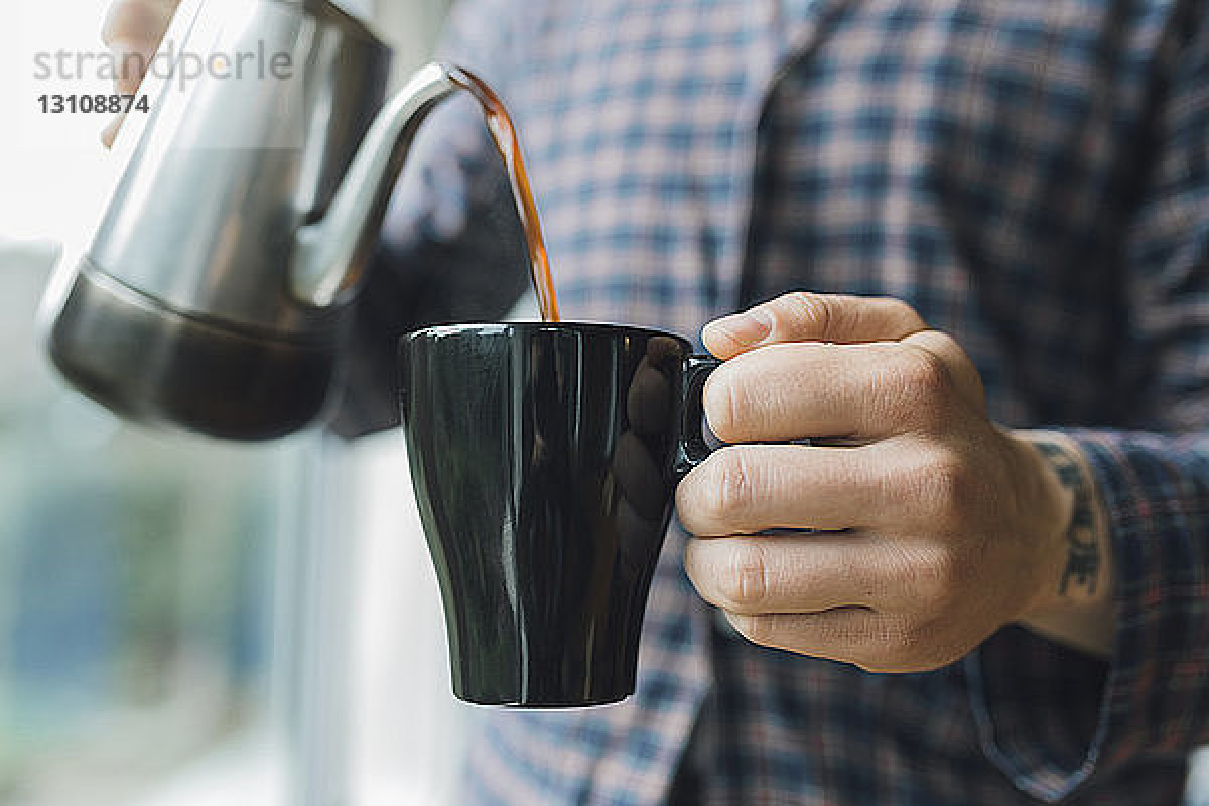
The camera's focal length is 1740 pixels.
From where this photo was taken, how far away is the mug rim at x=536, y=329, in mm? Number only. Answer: 480
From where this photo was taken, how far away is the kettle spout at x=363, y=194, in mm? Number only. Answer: 574
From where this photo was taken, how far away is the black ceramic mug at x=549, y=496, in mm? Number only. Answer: 494
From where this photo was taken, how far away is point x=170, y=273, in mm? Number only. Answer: 597
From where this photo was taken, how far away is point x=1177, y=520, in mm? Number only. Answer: 656
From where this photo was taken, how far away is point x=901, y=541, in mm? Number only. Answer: 525
